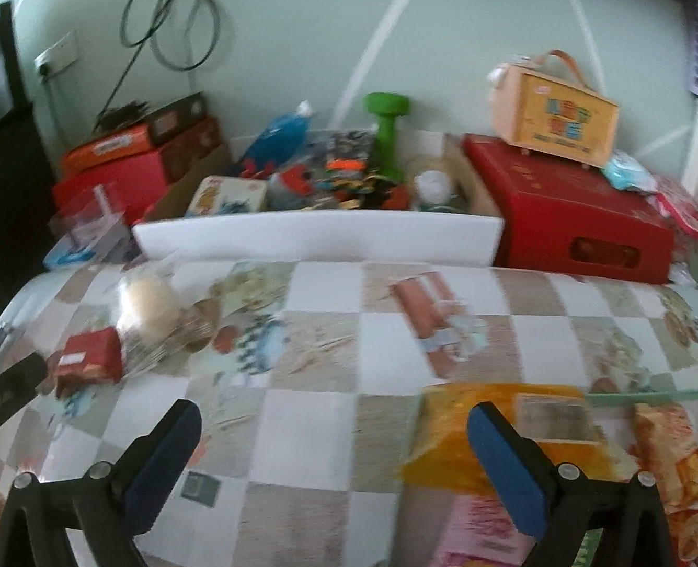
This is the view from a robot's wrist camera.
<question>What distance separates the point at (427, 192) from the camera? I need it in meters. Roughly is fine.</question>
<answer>I'd estimate 0.35 meters.</answer>
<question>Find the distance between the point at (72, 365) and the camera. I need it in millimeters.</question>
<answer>The depth is 183 millimeters.</answer>
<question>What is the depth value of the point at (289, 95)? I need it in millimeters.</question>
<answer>488 millimeters, roughly.</answer>
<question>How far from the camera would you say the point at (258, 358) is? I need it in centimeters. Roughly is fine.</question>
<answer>That's 22 centimeters.</answer>
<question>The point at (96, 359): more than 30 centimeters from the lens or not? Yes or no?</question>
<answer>no</answer>
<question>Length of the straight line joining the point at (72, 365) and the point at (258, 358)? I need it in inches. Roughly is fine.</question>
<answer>I'd say 6 inches.</answer>
